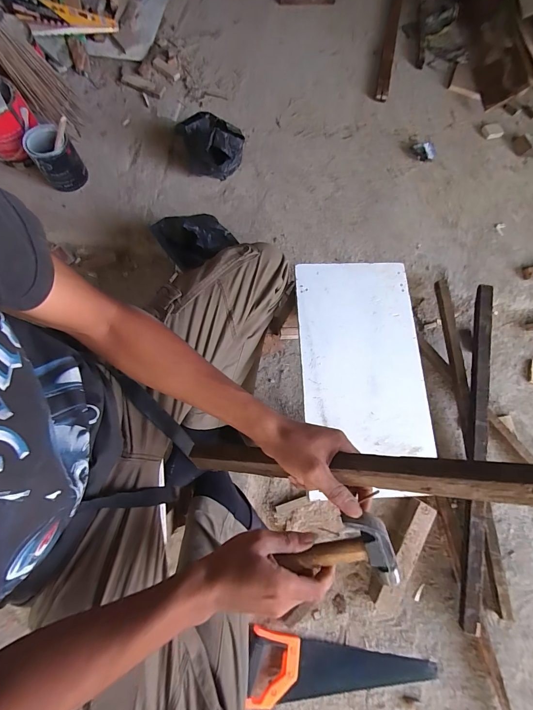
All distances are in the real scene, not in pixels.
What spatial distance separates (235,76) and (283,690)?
5.348 feet

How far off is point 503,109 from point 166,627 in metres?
1.58

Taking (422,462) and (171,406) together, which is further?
(171,406)

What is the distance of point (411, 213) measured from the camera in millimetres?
938

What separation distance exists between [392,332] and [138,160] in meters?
0.86

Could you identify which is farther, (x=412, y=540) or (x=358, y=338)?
(x=412, y=540)

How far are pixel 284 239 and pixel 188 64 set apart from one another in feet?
2.31

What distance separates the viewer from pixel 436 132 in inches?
40.08

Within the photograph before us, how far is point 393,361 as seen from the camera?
0.60m

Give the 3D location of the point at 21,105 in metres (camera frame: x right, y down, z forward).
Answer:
(-0.627, -0.640, 0.757)

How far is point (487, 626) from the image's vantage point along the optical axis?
2.482 feet

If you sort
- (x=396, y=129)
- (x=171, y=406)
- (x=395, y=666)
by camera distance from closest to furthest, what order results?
1. (x=171, y=406)
2. (x=395, y=666)
3. (x=396, y=129)

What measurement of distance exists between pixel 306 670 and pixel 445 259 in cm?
104.1

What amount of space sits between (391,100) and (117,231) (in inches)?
38.97

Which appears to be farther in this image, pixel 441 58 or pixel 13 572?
pixel 441 58

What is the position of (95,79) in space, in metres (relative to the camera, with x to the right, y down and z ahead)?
(-0.546, -0.883, 0.947)

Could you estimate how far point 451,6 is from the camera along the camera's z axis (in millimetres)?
1119

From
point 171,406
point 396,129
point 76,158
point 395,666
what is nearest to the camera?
point 171,406

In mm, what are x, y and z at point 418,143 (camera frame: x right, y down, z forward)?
(468, -661, 970)

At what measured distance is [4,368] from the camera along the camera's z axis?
0.819ft

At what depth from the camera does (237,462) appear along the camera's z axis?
16.73 inches

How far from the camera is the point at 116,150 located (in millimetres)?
901

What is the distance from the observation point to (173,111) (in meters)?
0.94
